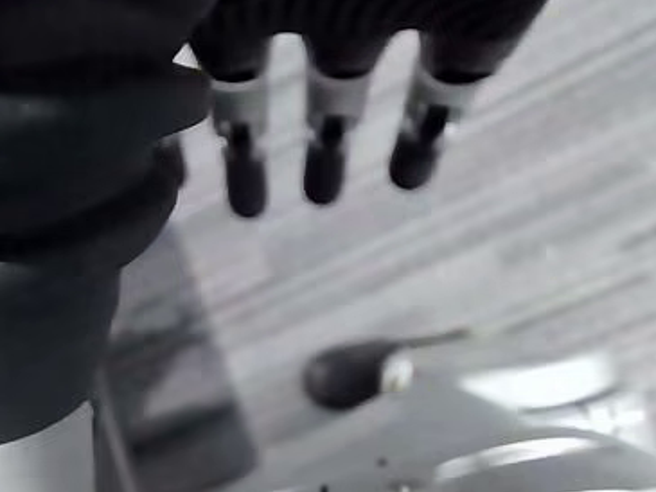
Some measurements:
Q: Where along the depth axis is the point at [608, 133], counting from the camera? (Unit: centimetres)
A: 53.8 centimetres
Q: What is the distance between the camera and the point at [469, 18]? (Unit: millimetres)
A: 108 millimetres
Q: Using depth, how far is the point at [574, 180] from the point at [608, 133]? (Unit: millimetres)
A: 54 millimetres
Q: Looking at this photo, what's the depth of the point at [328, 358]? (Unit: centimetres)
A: 55.4 centimetres
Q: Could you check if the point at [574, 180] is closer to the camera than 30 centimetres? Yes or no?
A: no
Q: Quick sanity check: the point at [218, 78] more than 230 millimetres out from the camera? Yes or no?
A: no
